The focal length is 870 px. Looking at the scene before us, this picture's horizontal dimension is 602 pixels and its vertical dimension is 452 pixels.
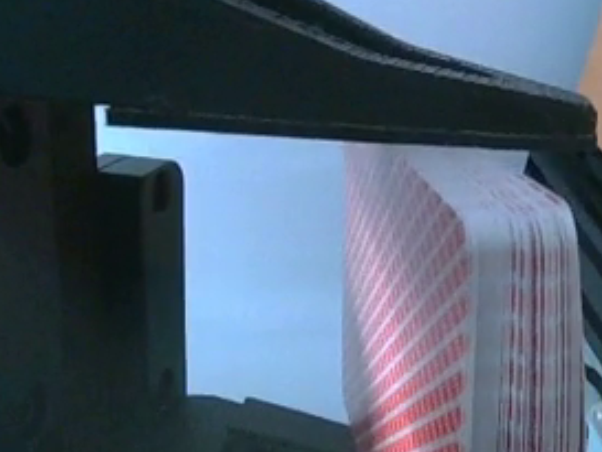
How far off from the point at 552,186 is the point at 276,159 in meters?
0.18

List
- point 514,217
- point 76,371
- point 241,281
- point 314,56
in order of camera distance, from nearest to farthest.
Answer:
1. point 514,217
2. point 314,56
3. point 76,371
4. point 241,281

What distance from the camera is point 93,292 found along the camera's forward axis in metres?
0.15

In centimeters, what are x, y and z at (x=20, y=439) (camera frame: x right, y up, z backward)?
(-3.8, -2.9, -12.6)

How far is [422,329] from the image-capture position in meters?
0.10

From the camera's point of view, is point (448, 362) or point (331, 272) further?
point (331, 272)

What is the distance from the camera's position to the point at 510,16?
0.52 m

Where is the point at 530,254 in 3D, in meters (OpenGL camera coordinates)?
(0.021, -0.003, -0.079)

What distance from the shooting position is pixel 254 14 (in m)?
0.11

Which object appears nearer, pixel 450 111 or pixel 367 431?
pixel 450 111

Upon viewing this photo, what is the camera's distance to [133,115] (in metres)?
0.11

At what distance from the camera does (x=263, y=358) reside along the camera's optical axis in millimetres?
653

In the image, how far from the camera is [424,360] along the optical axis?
0.10 m

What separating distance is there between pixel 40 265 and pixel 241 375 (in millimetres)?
544

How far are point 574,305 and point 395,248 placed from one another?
0.04 meters

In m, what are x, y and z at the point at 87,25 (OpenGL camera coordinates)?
(-0.024, 0.023, -0.105)

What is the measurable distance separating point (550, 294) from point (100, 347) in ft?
0.30

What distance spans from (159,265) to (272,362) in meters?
0.50

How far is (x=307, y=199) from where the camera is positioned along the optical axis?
0.58 metres

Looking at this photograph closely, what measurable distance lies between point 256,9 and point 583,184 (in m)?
0.43

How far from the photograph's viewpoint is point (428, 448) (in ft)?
0.33

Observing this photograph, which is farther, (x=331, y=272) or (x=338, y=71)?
(x=331, y=272)

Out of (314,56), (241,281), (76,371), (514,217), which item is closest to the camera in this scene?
(514,217)
